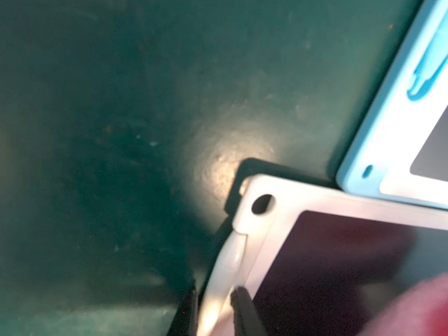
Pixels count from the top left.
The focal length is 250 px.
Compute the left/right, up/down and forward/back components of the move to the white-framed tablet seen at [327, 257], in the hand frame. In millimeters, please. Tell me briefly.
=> Estimate: 43mm right, 3mm up and 5mm forward.
